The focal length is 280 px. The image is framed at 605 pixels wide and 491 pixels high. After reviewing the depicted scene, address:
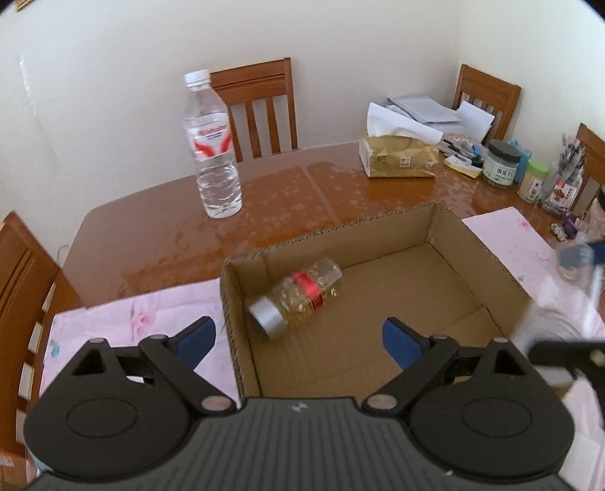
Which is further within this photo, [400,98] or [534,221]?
[400,98]

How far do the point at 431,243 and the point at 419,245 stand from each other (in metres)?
0.016

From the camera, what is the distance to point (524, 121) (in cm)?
82.2

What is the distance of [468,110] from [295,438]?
1471 millimetres

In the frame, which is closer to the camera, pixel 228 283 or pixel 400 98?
pixel 228 283

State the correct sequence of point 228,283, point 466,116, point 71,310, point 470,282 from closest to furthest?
1. point 228,283
2. point 470,282
3. point 71,310
4. point 466,116

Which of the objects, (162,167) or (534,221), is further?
(162,167)

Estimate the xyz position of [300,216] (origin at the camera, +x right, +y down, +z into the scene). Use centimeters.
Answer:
(0.2, -5.3, 40.6)

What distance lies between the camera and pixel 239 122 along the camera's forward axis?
102.0 centimetres

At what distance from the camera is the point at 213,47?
813 millimetres

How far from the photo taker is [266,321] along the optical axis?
23.9 cm

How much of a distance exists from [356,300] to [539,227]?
1.233 feet

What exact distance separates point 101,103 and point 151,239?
89.1 cm

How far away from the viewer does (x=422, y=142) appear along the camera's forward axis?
426 mm

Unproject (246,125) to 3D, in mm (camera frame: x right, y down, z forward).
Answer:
(-210, -516, 1035)

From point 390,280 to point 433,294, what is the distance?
0.051 meters

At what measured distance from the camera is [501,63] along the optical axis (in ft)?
2.607

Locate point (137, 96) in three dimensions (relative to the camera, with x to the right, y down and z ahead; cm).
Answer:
(-63.1, -61.3, 83.7)

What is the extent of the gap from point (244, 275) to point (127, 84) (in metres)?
1.047

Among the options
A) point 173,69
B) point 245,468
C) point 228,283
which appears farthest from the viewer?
point 173,69

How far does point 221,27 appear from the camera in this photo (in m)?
0.766

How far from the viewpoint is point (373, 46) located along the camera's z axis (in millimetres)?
956

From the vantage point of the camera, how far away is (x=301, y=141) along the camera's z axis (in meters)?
1.201
